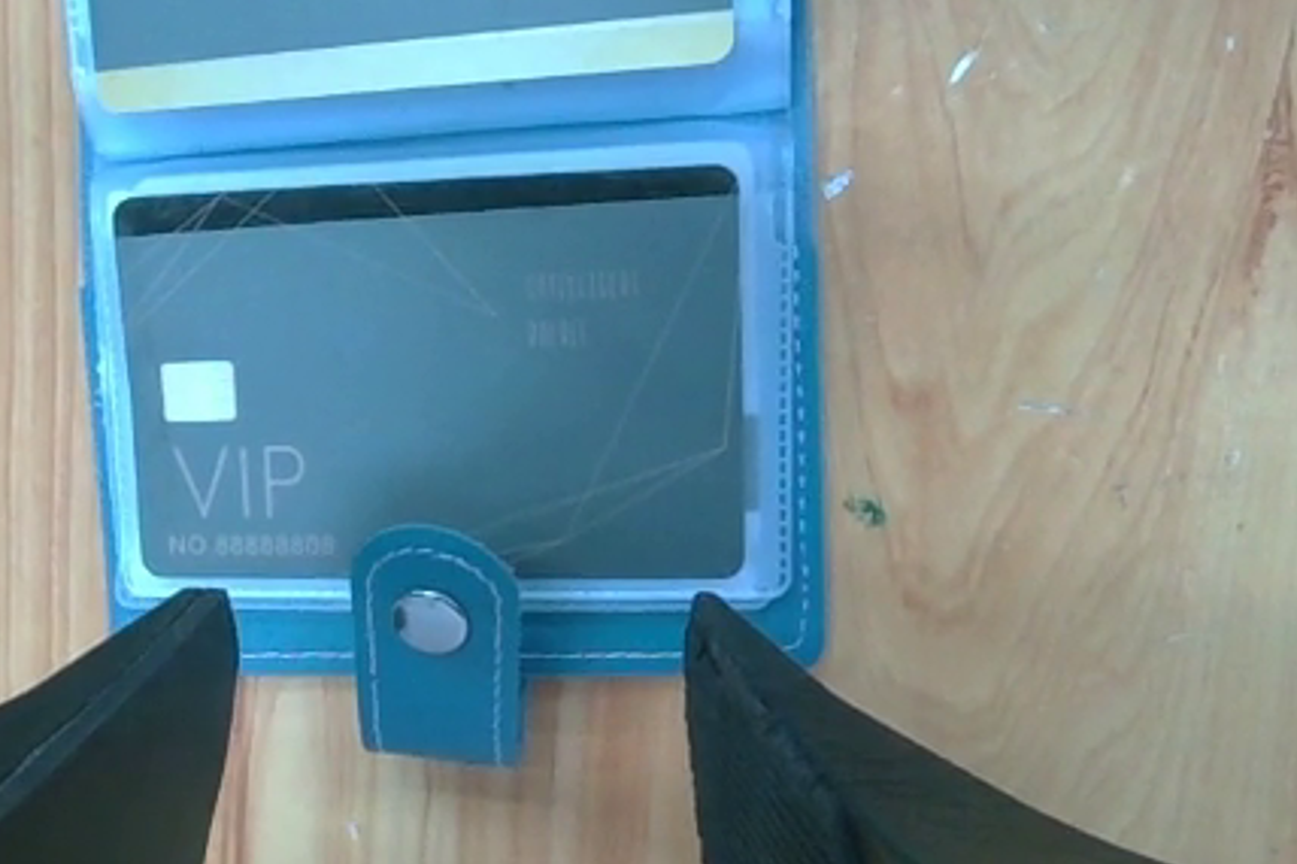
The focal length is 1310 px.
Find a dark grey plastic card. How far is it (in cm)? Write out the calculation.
Pixel: (431, 350)
Edges: (130, 400), (742, 372)
Span in the image = sqrt((742 - 130)**2 + (400 - 372)**2) = 613 px
True span ~ 8.5 cm
Depth = focal length * true span / span in the image = 1310 * 8.5 / 613 = 18.2 cm
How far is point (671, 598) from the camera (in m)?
0.174
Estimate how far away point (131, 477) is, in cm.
18.7
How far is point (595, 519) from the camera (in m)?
0.174
